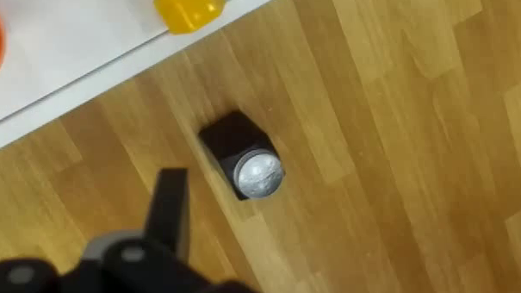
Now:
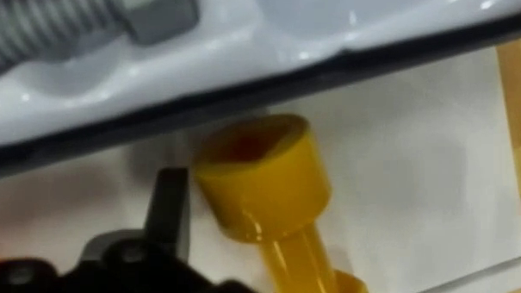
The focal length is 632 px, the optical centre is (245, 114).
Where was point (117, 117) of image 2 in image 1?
out of view
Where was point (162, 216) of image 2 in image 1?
on the gripper
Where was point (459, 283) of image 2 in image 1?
out of view
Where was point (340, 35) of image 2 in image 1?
out of view
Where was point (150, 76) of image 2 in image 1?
out of view
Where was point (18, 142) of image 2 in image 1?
out of view
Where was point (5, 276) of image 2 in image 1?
on the gripper
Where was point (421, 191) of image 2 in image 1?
out of view
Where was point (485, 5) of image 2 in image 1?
out of view
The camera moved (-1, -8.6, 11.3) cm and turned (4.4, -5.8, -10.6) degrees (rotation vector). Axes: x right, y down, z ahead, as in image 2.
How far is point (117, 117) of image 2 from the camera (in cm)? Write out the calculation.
In image 1: out of view, so can't triangulate
Depth ≈ 11.2 cm
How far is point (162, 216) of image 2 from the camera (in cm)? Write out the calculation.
In image 1: it moves with the camera, so can't triangulate
Depth ≈ 13.1 cm
